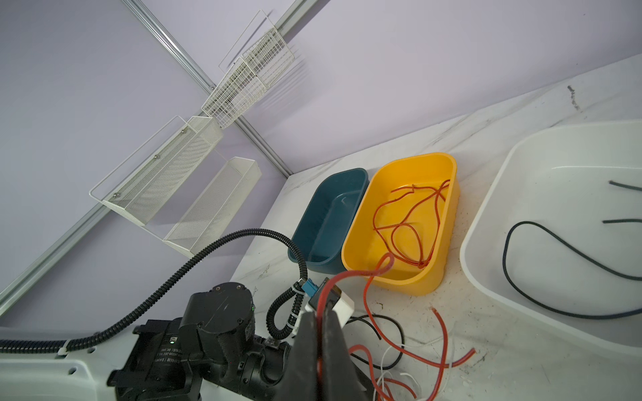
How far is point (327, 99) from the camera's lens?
2.231ft

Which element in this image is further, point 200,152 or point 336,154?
point 336,154

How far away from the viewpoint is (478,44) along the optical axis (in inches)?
17.70

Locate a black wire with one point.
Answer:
(570,247)

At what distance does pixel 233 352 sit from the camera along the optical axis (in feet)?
0.712

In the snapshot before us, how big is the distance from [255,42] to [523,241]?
28.45 inches

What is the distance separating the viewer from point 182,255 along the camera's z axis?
2.301 ft

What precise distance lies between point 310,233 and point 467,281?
0.342 metres

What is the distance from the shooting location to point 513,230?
0.310 m

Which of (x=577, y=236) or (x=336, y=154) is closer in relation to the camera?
(x=577, y=236)

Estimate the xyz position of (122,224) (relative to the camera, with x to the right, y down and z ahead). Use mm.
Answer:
(-530, 79, 611)

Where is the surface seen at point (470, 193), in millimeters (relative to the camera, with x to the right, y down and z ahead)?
(268, -1, 393)

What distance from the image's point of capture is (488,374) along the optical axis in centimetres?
24.5

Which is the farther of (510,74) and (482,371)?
(510,74)

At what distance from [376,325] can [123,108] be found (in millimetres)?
829

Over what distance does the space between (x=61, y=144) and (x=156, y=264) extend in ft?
1.181

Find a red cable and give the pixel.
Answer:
(354, 273)

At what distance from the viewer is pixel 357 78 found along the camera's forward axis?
0.595m

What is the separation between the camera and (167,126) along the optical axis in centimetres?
71.5
